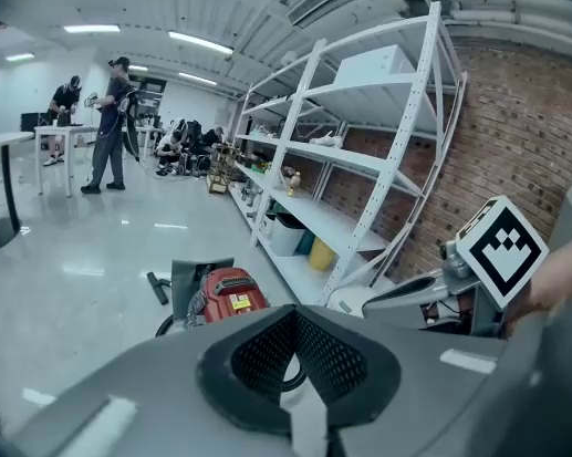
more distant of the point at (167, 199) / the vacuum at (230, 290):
the point at (167, 199)
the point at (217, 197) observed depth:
2.5 metres
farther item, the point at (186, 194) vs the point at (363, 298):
the point at (186, 194)
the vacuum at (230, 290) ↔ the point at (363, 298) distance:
0.6 metres
